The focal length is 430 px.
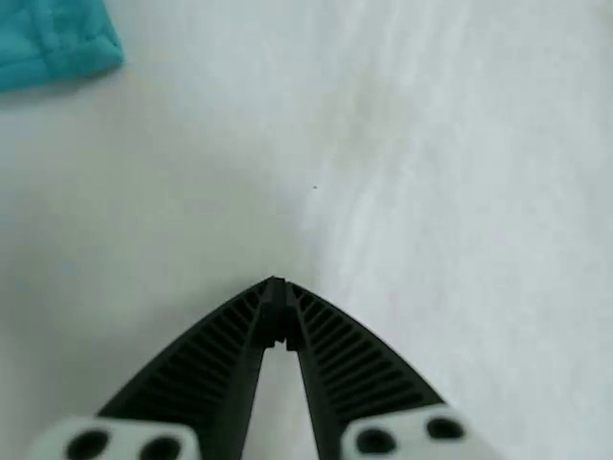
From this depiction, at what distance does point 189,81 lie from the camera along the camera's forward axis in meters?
0.13

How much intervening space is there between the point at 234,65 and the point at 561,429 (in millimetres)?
149

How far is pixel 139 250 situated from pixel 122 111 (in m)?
0.04

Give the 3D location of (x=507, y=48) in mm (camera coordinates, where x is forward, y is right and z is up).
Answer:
(121, 56, 50)

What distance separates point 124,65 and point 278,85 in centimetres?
4.8

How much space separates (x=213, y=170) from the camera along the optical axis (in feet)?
0.44

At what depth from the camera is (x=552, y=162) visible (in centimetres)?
12.3

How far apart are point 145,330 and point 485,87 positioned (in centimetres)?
12.9

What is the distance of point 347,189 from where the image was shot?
0.13 meters

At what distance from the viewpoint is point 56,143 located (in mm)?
140

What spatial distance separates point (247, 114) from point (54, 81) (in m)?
0.06

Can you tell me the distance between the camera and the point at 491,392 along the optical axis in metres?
0.13

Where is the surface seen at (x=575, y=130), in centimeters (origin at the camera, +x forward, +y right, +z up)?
(12.2, 7.5, 2.8)

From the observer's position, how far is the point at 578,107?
0.396 ft

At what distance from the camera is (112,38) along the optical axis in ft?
0.41

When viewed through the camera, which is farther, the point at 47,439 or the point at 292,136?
the point at 292,136

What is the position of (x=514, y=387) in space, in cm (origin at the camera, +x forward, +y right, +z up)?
(13.3, 6.4, -4.8)

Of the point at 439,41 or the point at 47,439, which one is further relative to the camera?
the point at 439,41

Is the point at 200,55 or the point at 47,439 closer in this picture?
the point at 47,439

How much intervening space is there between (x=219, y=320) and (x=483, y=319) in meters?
0.08

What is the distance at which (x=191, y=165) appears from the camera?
13.5 centimetres
